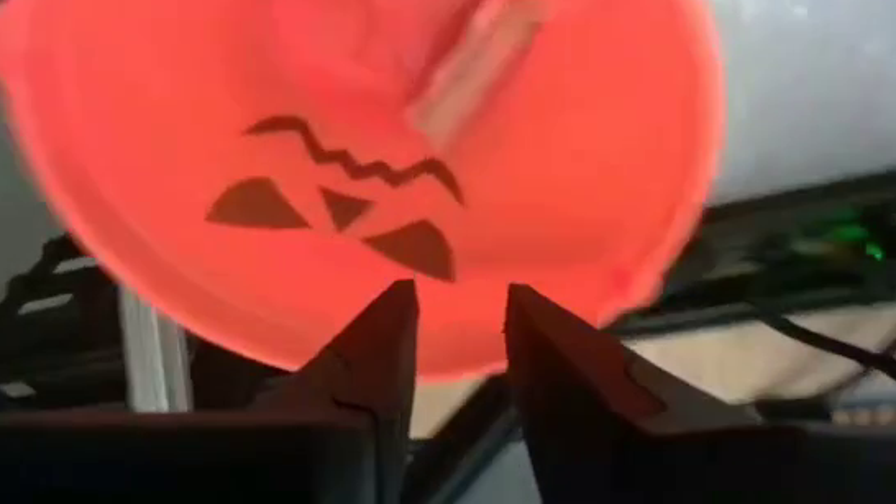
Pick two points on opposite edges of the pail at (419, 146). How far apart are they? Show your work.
Physical size ≈ 14.6 cm
Edge pixels: (22, 146), (719, 146)
Apparent size = 719 − 22 = 697 px
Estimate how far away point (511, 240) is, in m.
0.178
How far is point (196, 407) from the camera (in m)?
0.260
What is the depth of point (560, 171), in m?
0.166
